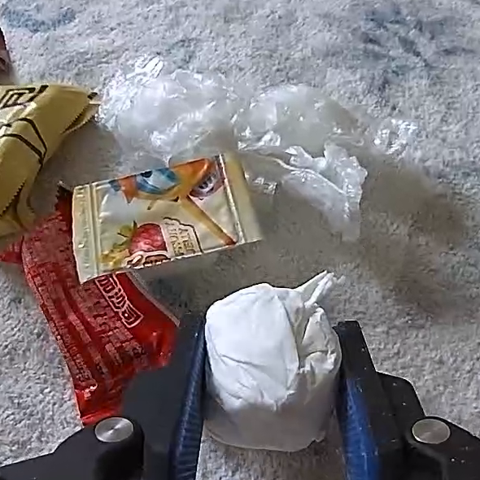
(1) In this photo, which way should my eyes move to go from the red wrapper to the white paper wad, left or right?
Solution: Right
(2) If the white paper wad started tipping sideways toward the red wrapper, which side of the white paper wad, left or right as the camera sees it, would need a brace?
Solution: Left
